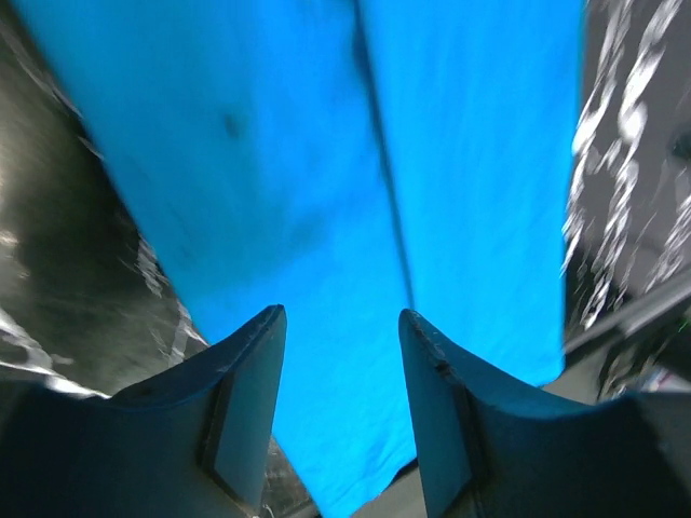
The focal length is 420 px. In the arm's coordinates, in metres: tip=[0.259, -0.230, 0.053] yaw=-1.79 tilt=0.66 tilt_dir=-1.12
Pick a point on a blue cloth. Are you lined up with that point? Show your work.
Blue cloth: pixel (233, 113)
Going straight down, the gripper lands at: (297, 273)
Offset right in the picture ≈ -0.021 m
Offset up in the picture ≈ 0.066 m
Picture right, in the arm's axes = (cos(yaw), sin(yaw)) = (cos(-1.79), sin(-1.79)) = (-0.217, -0.976)
Picture up, in the arm's axes = (-sin(yaw), cos(yaw)) = (0.976, -0.217)
Move = offset right × picture right + offset up × picture up = -0.021 × (-0.217, -0.976) + 0.066 × (0.976, -0.217) = (0.069, 0.006) m
Goal = tip + move = (0.259, -0.230) + (0.069, 0.006) = (0.328, -0.224) m
Length of the move = √(0.069² + 0.006²) = 0.069 m
Lined up (within 0.02 m)? 0.069 ≥ 0.02, so no
